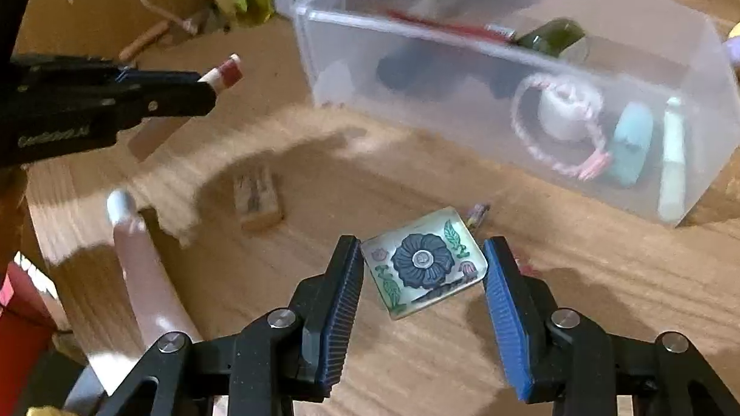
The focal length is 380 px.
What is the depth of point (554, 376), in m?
0.063
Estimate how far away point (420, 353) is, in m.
0.140
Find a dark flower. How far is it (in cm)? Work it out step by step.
Pixel: (424, 260)
Opposite edges: (402, 281), (442, 240)
Span in the image = √((442 − 402)² + (281 − 240)²) = 57 px
Physical span ≈ 1.8 cm
Depth = focal length × physical span ÷ span in the image = 380 × 1.8 ÷ 57 = 12.0 cm
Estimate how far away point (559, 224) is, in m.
0.182
